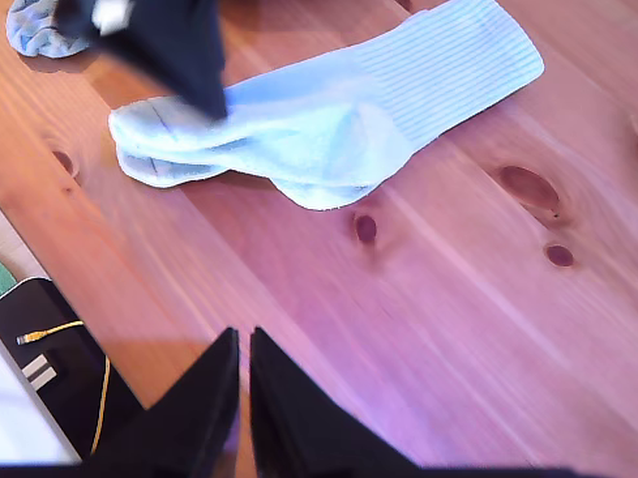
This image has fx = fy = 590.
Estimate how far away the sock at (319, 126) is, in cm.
33.2
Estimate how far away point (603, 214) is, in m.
0.324
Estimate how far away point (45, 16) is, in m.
0.367
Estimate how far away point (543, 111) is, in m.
0.348
